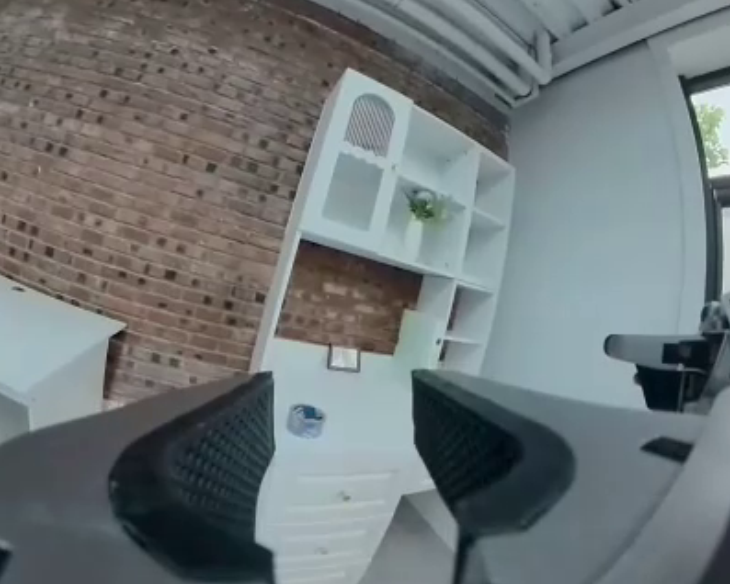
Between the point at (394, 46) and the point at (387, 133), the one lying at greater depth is the point at (394, 46).
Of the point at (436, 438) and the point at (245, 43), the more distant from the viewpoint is the point at (245, 43).
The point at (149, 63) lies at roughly 74.9 cm from the camera.
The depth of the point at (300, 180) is 109.8 cm.
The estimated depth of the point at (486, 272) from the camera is 138.5 cm.
